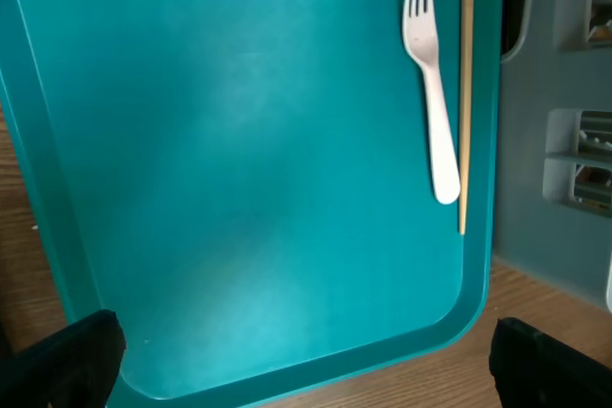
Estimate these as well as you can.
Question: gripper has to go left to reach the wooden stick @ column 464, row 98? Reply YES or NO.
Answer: NO

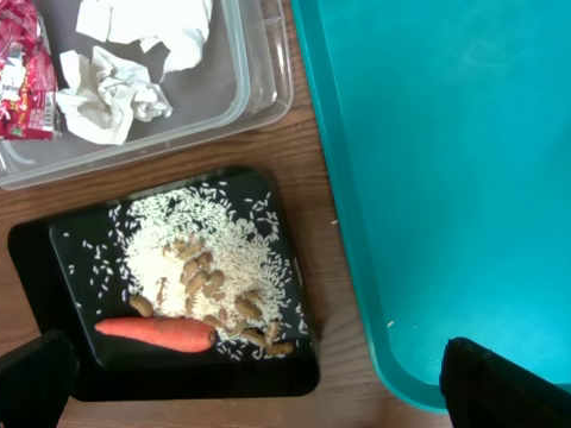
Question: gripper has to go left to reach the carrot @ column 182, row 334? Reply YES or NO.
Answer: YES

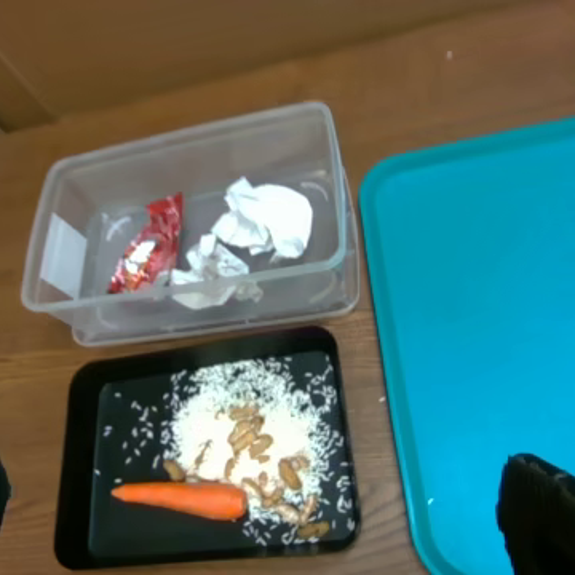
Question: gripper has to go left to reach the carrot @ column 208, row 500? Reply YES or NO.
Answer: YES

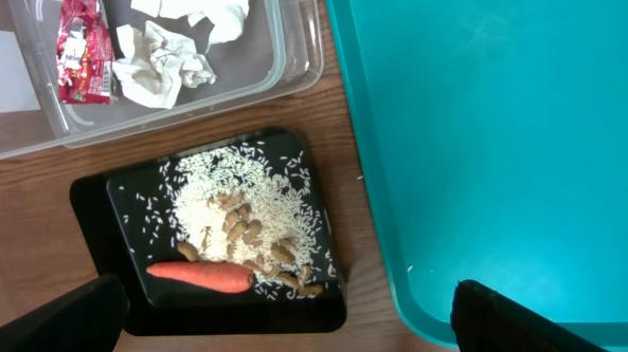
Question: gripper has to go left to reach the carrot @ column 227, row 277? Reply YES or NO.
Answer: YES

